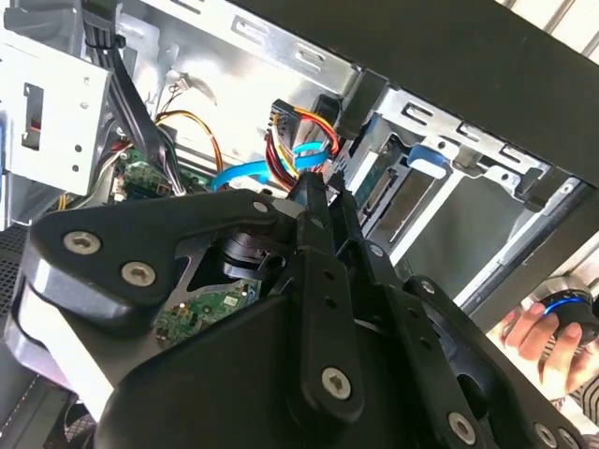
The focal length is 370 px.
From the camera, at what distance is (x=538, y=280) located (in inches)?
7.13

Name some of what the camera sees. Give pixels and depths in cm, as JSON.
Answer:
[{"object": "dark knob", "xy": [567, 312], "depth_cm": 38.8}]

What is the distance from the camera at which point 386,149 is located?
0.184 m

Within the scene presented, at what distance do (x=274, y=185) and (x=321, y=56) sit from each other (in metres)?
0.211

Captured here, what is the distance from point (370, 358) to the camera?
82 millimetres

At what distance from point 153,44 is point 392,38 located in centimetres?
16.6

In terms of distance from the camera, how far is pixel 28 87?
0.471 feet

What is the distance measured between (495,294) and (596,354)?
340 mm

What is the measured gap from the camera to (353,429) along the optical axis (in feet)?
0.210

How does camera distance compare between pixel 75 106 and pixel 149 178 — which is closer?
pixel 75 106

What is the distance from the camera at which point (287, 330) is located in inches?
3.06

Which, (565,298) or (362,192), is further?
(565,298)

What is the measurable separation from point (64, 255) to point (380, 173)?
0.476 ft

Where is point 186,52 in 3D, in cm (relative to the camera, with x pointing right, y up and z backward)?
(-8.5, 13.1, -28.4)

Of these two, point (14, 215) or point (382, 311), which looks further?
point (14, 215)

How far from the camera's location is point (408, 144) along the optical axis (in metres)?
0.162

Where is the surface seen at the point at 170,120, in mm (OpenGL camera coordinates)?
(-106, 86, -309)

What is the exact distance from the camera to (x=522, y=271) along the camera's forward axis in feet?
0.586
